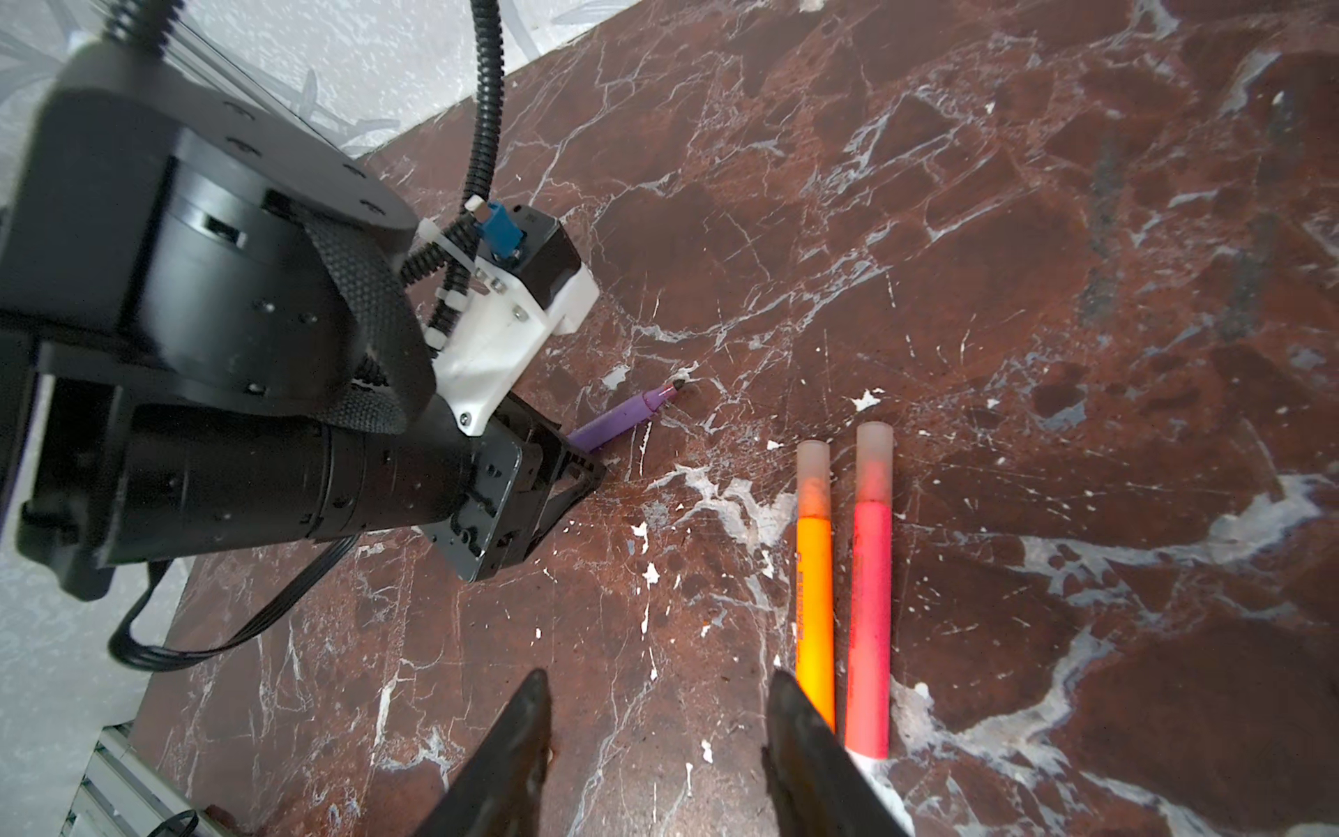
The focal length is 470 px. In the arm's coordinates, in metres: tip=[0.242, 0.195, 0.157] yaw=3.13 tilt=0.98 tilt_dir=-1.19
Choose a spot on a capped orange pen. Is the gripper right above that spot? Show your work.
Capped orange pen: pixel (814, 580)
Spot straight below the gripper: (805, 663)
Offset right in the picture ≈ 0.008 m
Offset up in the picture ≈ 0.031 m
Picture right, in the arm's axes = (cos(yaw), sin(yaw)) = (cos(3.13), sin(3.13)) = (-1.000, 0.012)
Picture up, in the arm's axes = (-sin(yaw), cos(yaw)) = (-0.012, -1.000)
Move = offset right · picture right + offset up · picture up = 0.008 · (-1.000, 0.012) + 0.031 · (-0.012, -1.000) = (-0.008, -0.031) m
Target = tip + move = (0.242, 0.195) + (-0.008, -0.031) = (0.234, 0.164) m
Length of the move = √((-0.008)² + (-0.031)²) = 0.032 m
Lined up (within 0.02 m)? 0.032 ≥ 0.02, so no
